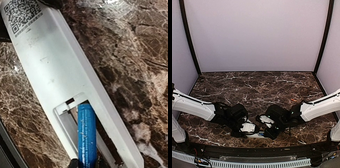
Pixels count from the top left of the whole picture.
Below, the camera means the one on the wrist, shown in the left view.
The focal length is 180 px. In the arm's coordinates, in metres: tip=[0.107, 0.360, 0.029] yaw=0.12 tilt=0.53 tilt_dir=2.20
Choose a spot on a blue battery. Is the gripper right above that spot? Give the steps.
Blue battery: at (87, 137)
Spot straight below the gripper: (87, 165)
Error right in the picture ≈ 0.001 m
Error up in the picture ≈ 0.019 m
Picture right, in the arm's axes = (cos(yaw), sin(yaw)) = (cos(0.12), sin(0.12)) = (0.993, 0.120)
Picture up, in the arm's axes = (-sin(yaw), cos(yaw)) = (-0.120, 0.993)
Move = error right * picture right + error up * picture up = 0.001 * (0.993, 0.120) + 0.019 * (-0.120, 0.993) = (-0.001, 0.019) m
Target = tip + move = (0.107, 0.360) + (-0.001, 0.019) = (0.106, 0.379) m
Distance to move = sqrt((-0.001)^2 + 0.019^2) = 0.019 m
Lined up (within 0.02 m)? 0.019 < 0.02, so yes
